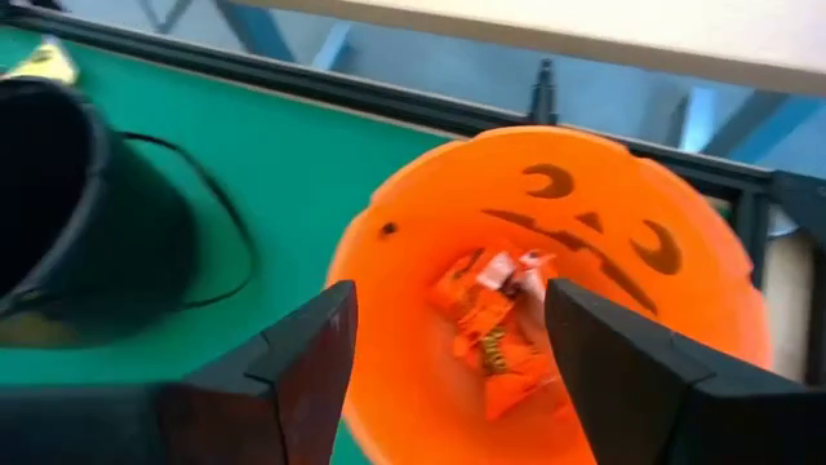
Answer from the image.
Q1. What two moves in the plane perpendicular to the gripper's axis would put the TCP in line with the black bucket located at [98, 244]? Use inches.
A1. left by 7.5 in; down by 1.4 in

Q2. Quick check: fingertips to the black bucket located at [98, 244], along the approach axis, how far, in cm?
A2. 12.3 cm

